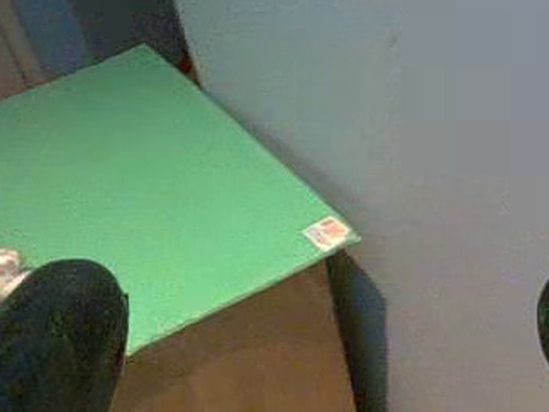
what is distance of pixel (163, 160) to the camera
Give it in cm. A rough figure will do.
Answer: About 56 centimetres.
Check: pixel (192, 326) nearer than 90 centimetres to camera? Yes or no?
Answer: Yes.
Along the viewing direction, how far away is pixel (509, 128), in cm? A rough figure will do.
Answer: About 30 centimetres.
Looking at this photo, what's the depth of pixel (151, 394), in cm? A rough figure will do.
Answer: About 42 centimetres.
